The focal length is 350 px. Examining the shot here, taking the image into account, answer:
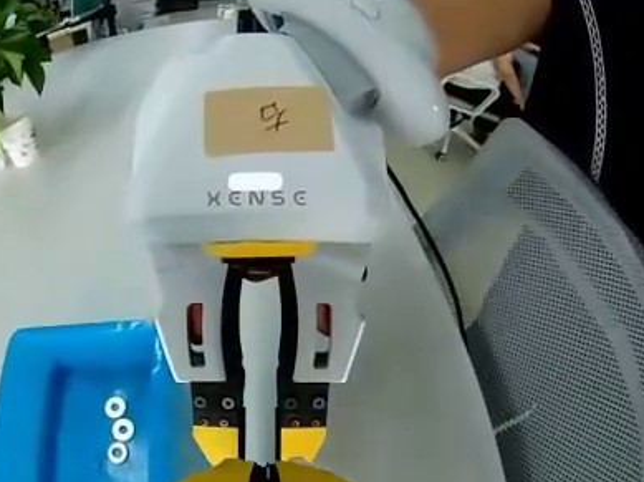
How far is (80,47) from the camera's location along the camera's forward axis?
1.078m

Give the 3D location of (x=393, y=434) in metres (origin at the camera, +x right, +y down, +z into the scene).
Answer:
(0.054, 0.129, 0.211)

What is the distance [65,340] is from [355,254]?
19.5cm

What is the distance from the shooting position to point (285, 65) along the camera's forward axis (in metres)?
0.070

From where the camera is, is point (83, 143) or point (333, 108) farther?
point (83, 143)

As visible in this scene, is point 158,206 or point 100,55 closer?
point 158,206

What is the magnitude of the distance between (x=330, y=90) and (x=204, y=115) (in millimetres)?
27

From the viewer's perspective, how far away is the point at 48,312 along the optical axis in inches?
9.19

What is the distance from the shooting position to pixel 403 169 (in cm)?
185.2

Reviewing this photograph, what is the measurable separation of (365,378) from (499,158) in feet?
0.769

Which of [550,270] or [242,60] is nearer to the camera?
[242,60]

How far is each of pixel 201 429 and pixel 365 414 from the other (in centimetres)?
12.8

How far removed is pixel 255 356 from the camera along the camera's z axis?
239 mm

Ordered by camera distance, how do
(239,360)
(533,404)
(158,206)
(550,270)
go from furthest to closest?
(550,270)
(533,404)
(239,360)
(158,206)

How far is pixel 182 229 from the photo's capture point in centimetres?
6.8

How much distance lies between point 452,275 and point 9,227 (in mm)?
512

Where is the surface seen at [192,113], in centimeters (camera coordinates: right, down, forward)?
(-2.5, -2.7, 6.6)

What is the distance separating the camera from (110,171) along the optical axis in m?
0.387

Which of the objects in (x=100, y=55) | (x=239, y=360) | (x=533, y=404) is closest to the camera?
(x=239, y=360)

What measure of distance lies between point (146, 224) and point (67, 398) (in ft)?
0.719

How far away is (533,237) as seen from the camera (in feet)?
0.914

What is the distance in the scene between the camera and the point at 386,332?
0.886 ft

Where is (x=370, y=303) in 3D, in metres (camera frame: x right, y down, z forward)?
(0.041, 0.051, 0.288)
